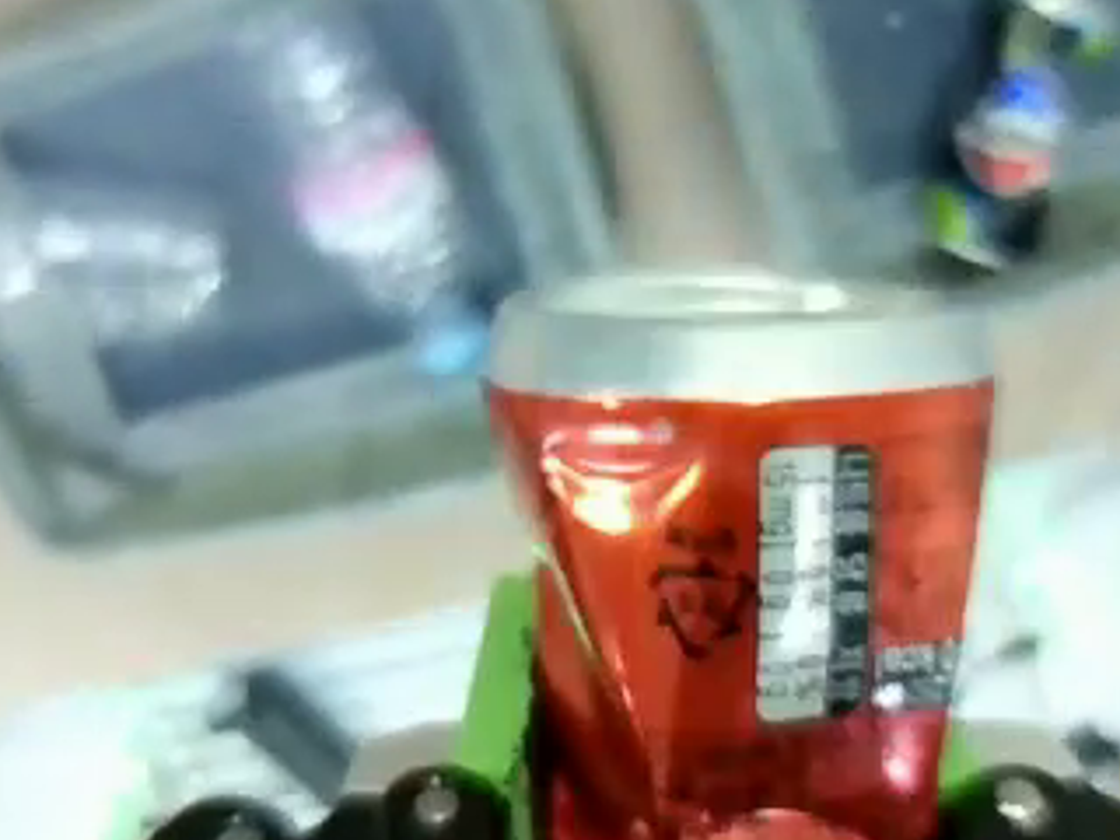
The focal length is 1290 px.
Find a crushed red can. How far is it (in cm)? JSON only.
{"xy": [747, 449], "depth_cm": 10.1}
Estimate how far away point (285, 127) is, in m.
0.524
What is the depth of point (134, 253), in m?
0.545
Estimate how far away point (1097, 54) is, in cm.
52.4
